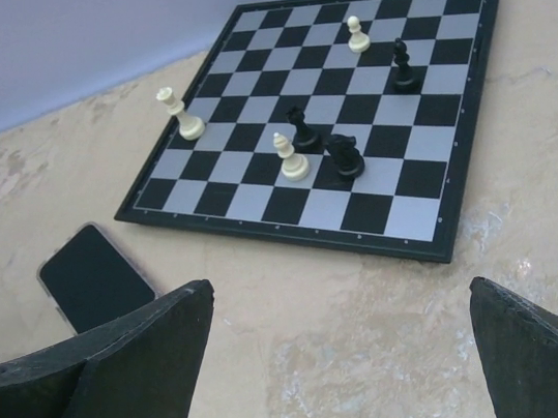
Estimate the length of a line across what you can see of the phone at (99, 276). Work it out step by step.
Actual span ≈ 7.6 cm
Edges: (58, 308), (125, 257)
Apparent span = sqrt((125 - 58)^2 + (308 - 257)^2) = 84 px
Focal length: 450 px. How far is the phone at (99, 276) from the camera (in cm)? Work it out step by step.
Distance = focal length * actual span / apparent span = 450 * 7.6 / 84 = 40.7 cm
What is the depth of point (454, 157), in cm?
34.9
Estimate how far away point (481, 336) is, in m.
0.133
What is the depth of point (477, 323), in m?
0.139
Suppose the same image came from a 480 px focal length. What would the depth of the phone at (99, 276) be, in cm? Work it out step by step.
Distance = focal length * actual span / apparent span = 480 * 7.6 / 84 = 43.4 cm
